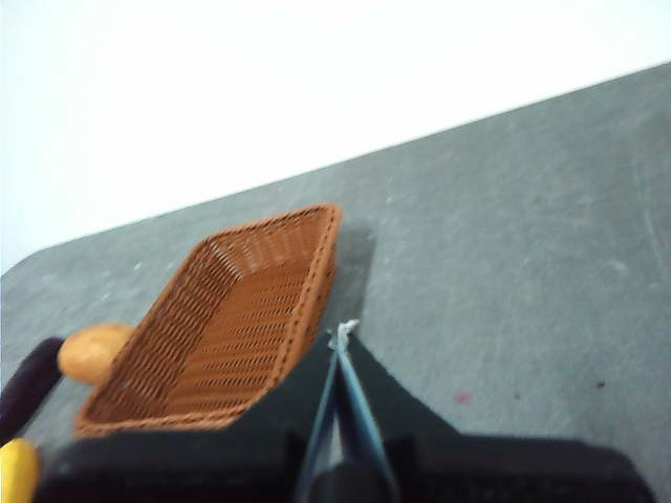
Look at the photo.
Input: Is the basket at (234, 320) to the gripper's left or to its right?
[1] right
[2] left
Output: 2
Input: Estimate the distance from the camera to the basket.
[1] 185.3 centimeters
[2] 49.8 centimeters
[3] 96.0 centimeters
Output: 2
